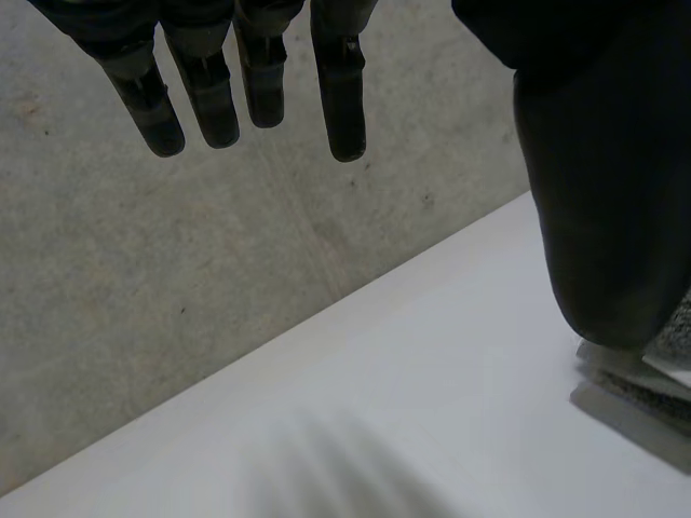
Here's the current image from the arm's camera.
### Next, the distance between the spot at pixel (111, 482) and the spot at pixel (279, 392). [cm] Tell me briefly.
Just about 19.0 centimeters.

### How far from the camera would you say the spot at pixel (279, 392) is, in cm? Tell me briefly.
Its depth is about 46.7 centimeters.

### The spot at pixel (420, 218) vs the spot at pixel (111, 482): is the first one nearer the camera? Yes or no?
no

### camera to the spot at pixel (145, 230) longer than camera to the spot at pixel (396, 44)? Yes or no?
no

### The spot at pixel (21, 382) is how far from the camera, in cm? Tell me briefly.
Roughly 51.7 centimeters.

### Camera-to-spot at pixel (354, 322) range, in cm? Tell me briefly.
It's roughly 56.0 centimeters from the lens.

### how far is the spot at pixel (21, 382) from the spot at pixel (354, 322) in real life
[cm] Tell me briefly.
It comes to 41.9 centimeters.

